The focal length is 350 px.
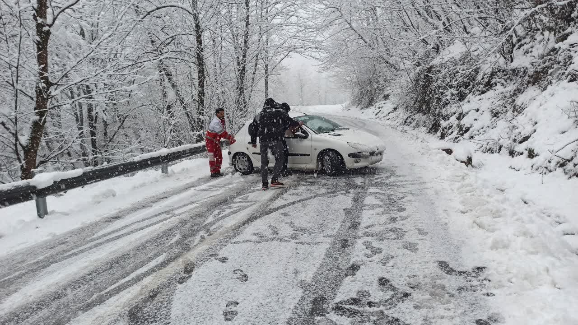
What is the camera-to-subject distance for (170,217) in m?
5.30

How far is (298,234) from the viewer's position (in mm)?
4254

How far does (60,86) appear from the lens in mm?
9125

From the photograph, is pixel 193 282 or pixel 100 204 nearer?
pixel 193 282

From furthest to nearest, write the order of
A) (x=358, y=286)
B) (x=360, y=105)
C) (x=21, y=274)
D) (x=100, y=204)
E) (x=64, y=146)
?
(x=360, y=105)
(x=64, y=146)
(x=100, y=204)
(x=21, y=274)
(x=358, y=286)

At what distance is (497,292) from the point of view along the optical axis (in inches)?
109

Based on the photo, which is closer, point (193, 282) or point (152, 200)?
point (193, 282)

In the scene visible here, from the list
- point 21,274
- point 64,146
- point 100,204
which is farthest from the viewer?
point 64,146

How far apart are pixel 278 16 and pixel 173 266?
44.1ft

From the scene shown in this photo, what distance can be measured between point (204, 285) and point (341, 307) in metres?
1.25

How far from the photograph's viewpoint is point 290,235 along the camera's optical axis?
14.0 feet

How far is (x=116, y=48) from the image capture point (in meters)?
9.12

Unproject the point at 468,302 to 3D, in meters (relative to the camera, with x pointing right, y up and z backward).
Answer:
(1.38, -1.08, -2.67)

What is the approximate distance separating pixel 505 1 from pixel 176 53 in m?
10.6

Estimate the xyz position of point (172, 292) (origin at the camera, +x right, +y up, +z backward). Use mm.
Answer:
(-1024, -1143, -3053)

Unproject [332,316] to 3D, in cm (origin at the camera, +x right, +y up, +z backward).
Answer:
(32, -115, -259)

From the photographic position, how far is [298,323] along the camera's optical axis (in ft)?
8.26

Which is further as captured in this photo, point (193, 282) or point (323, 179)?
point (323, 179)

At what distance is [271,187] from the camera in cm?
690

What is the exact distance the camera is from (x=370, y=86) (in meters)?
34.2

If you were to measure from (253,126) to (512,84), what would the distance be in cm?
660

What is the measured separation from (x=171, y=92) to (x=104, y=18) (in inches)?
149

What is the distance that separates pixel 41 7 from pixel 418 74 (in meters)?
13.9
